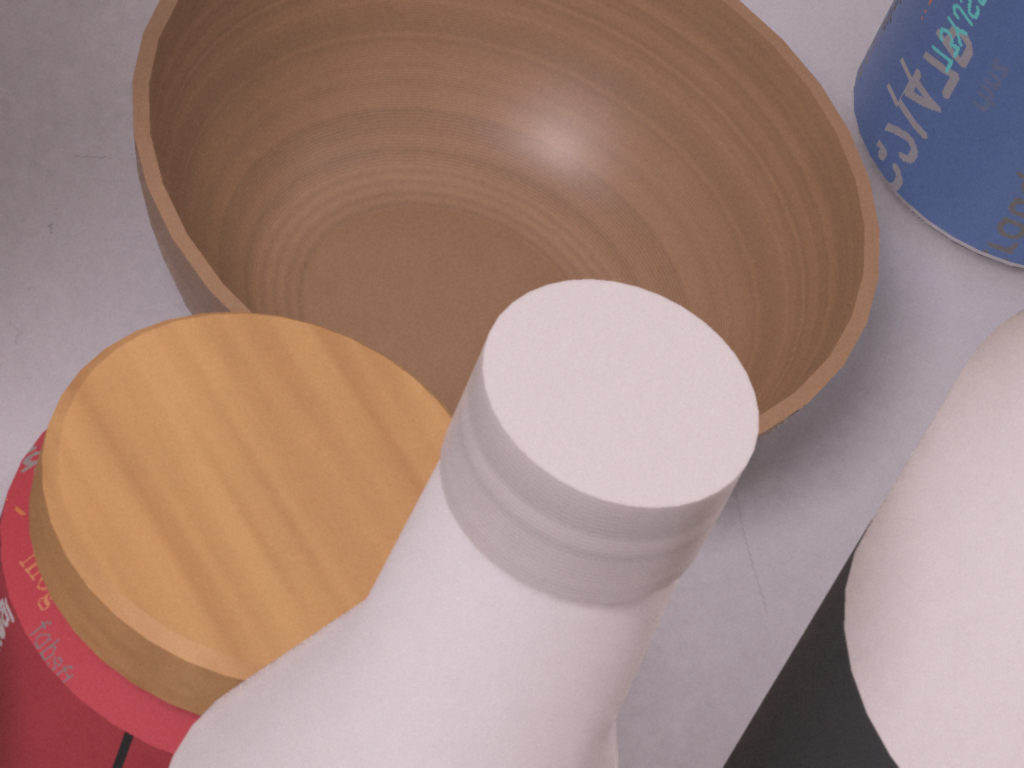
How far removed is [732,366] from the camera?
366 mm

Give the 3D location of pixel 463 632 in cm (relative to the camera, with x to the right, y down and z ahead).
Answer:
(-0.5, 2.7, 37.2)

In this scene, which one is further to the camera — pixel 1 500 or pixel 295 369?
pixel 1 500

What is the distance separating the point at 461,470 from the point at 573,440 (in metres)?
0.015

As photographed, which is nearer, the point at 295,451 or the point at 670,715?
the point at 295,451

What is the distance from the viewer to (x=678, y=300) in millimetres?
680

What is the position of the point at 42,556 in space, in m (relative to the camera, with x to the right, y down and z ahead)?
(-0.068, 0.025, 0.501)

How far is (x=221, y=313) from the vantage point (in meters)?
0.528

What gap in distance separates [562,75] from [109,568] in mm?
231

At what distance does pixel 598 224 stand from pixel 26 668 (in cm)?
21.6

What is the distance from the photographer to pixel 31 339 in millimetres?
643

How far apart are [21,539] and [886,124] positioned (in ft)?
0.891

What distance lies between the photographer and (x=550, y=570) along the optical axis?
35.9cm

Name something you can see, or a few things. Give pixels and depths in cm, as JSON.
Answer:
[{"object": "jar", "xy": [196, 526], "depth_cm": 50.0}]

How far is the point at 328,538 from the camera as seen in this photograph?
0.505m

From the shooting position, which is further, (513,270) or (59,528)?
(513,270)

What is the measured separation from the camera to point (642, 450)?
355 millimetres

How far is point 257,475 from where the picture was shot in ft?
1.670
